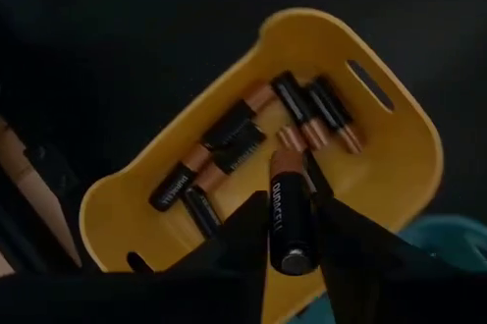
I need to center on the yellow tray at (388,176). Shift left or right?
right

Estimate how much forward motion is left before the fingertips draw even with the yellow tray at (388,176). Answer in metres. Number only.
0.060

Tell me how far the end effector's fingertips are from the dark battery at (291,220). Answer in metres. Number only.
0.021

